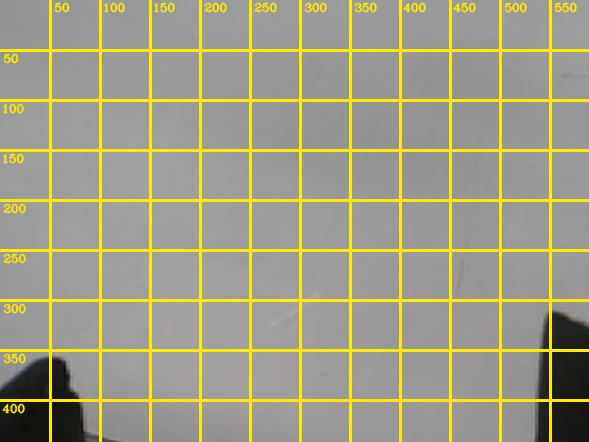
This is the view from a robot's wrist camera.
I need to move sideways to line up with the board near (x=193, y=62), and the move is 47 millimeters left.
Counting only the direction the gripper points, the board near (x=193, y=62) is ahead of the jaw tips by 235 millimeters.
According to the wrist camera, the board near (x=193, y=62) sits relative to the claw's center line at 4 millimeters up.
